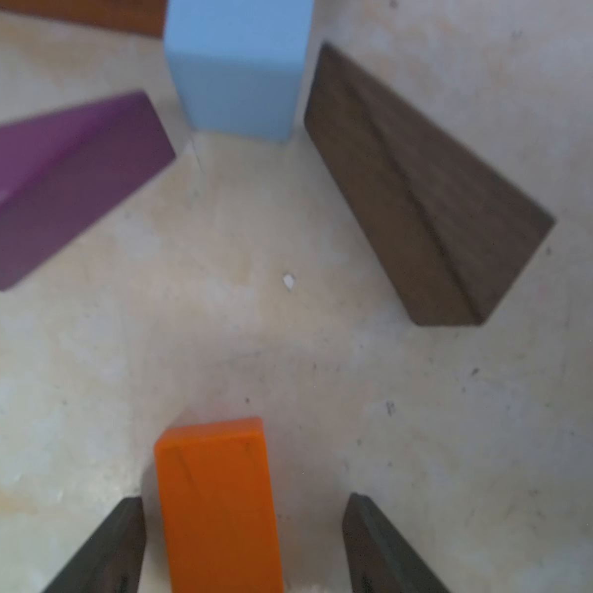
How far off is the dark brown wedge at (421, 195) from the hand's fingertips (centimetres)? 8.6 cm
Give the horizontal offset in the image from the fingertips to the light-blue cube at (238, 72). (in centimetres) Left 0.3 cm
The purple wedge at (25, 195): lateral and vertical shift needed to align the TCP (centimetres)? Left 5.1 cm; up 7.7 cm
Find the gripper-frame vertical offset from the pointing axis to the light-blue cube at (238, 72). (in centimetres) Up 10.0 cm
How much further along its pointing direction must the tool tip go to reach the level of the purple wedge at (25, 195) (centimetres)? 1.6 cm
How far does the hand have to reach forward to get level with the light-blue cube at (238, 72) (centimetres)? 2.5 cm
